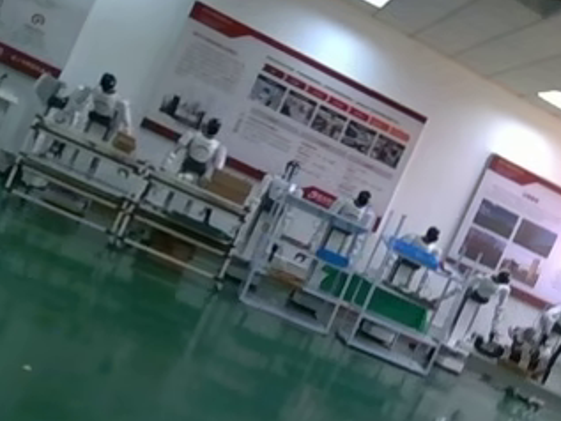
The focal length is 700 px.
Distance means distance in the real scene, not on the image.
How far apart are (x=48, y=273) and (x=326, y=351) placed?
8.188 feet

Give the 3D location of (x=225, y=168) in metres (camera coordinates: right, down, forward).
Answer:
(-0.580, -0.450, 7.815)

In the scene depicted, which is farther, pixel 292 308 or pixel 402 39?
pixel 402 39

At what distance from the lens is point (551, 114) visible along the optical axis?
8.452 metres

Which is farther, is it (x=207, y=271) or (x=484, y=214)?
(x=484, y=214)

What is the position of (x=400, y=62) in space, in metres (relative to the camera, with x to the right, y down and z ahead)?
(1.455, -1.770, 8.326)

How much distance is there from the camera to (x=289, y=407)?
4130 millimetres

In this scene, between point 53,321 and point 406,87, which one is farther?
point 406,87

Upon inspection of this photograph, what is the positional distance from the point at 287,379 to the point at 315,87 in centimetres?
436.7

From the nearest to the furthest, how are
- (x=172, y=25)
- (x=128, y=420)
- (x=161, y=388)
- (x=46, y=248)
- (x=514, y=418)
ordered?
(x=128, y=420) < (x=161, y=388) < (x=46, y=248) < (x=514, y=418) < (x=172, y=25)

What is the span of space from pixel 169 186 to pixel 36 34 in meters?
2.548

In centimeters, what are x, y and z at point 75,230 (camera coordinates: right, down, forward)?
(-185.2, 19.4, 661.5)

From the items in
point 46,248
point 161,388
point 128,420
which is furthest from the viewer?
point 46,248

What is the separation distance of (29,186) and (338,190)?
3.318 metres

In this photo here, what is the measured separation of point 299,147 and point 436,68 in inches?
76.08

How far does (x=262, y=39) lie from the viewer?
8193 millimetres

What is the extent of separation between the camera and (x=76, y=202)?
7.377 m

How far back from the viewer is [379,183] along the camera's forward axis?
827.2cm

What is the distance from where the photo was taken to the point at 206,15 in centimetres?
815.0

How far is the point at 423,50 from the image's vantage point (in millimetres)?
8336

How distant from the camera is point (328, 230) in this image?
289.68 inches

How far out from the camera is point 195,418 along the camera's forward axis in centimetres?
338.9

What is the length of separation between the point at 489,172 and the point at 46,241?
5.058 metres
